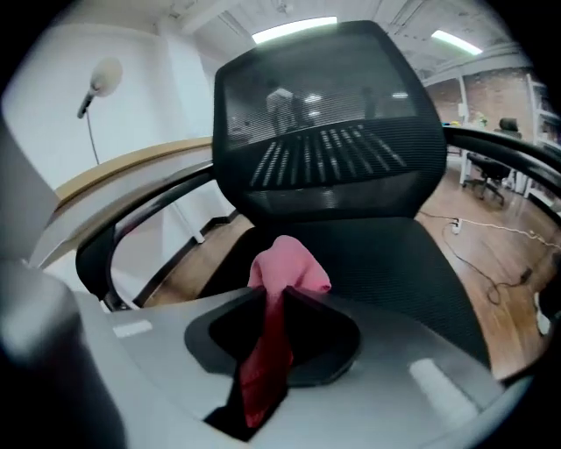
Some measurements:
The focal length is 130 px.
[request] Point to the red-pink cloth.
[reply] (279, 272)
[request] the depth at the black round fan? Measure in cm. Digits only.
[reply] Not visible
[request] What's the range from the camera to the point at (195, 212)? Measure in cm. Digits only.
[reply] 132.4
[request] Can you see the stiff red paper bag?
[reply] No
